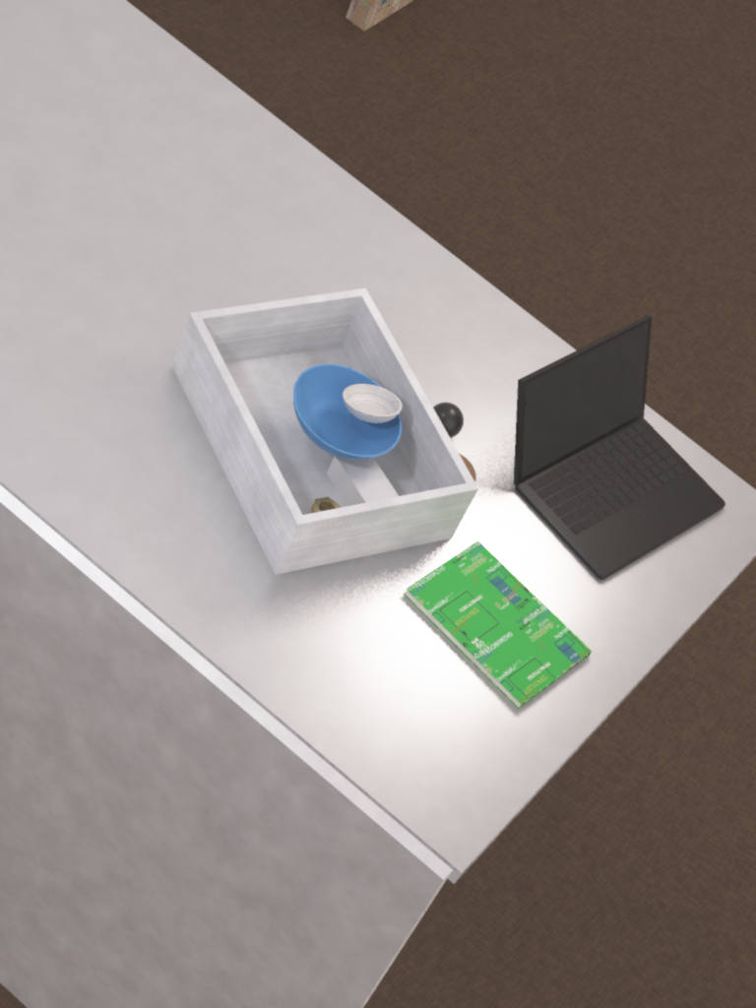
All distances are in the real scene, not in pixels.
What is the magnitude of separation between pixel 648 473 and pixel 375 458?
45.3 cm

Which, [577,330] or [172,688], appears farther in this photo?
[577,330]

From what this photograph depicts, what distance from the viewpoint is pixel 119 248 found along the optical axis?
3.57 meters

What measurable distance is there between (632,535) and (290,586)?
575 millimetres

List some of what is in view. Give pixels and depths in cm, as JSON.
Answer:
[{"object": "book", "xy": [497, 623], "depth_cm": 330.6}, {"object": "ball", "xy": [450, 417], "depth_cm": 347.8}]

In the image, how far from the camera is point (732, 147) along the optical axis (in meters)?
5.54

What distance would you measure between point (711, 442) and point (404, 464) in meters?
1.57

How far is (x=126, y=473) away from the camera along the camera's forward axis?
3289mm

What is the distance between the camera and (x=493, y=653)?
10.727 feet

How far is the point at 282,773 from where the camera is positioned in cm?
285.1

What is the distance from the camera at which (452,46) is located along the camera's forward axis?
5459mm

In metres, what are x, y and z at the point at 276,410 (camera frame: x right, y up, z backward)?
(-0.155, 0.141, -3.448)

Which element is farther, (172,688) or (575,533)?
(575,533)

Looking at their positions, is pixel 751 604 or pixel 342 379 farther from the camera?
pixel 751 604

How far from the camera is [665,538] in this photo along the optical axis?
3.51 m

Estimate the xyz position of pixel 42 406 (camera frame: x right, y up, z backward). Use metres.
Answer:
(-0.490, 0.143, -3.321)

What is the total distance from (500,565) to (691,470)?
0.43 meters

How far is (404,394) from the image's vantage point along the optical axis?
3.42 metres
